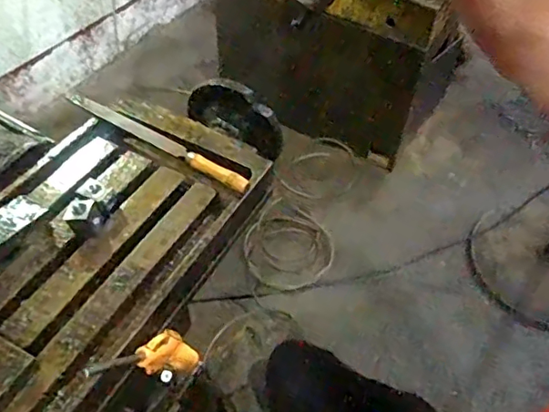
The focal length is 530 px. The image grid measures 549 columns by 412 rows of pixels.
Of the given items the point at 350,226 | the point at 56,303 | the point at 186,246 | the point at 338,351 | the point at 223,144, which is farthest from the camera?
the point at 350,226

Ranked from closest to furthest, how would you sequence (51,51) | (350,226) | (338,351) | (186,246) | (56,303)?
(56,303)
(186,246)
(338,351)
(350,226)
(51,51)

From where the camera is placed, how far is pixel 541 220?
5.525 ft

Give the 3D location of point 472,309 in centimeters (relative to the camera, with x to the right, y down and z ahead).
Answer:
(60.2, 31.3, 157.7)

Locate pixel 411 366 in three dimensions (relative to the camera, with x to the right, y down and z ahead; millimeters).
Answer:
(395, 465, 1511)

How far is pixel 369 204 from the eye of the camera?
1.837m

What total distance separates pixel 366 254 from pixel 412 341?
336 millimetres

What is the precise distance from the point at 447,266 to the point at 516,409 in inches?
17.30

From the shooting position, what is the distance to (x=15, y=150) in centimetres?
63.3

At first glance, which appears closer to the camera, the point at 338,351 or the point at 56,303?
the point at 56,303

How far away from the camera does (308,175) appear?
201.0cm

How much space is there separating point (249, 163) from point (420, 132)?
5.129 ft

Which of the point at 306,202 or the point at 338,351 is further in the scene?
the point at 306,202

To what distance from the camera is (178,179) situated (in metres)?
0.624

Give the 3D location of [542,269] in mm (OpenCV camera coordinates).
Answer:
(844, 200, 1634)

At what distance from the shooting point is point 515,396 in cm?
145.8

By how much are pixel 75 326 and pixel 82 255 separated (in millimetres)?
82

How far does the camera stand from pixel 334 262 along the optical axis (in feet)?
5.674

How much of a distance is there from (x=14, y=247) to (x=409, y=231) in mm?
1470

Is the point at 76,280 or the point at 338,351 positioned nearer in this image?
the point at 76,280

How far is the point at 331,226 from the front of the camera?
1.759 m

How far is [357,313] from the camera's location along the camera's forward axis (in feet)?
5.146

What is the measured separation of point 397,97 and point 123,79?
3.681 ft
